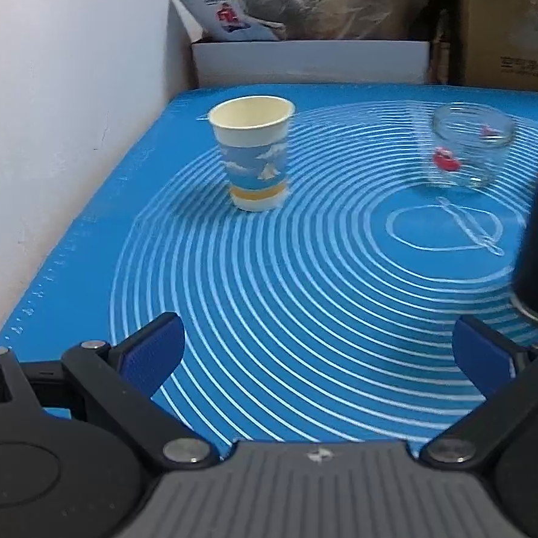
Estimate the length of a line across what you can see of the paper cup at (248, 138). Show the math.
Real size ≈ 10.2 cm
Opposite edges: (243, 209), (252, 95)
Size in pixels = √((252 − 243)² + (209 − 95)²) = 114 px
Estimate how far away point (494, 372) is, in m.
0.11
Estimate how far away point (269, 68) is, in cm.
66.1
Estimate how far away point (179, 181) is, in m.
0.44
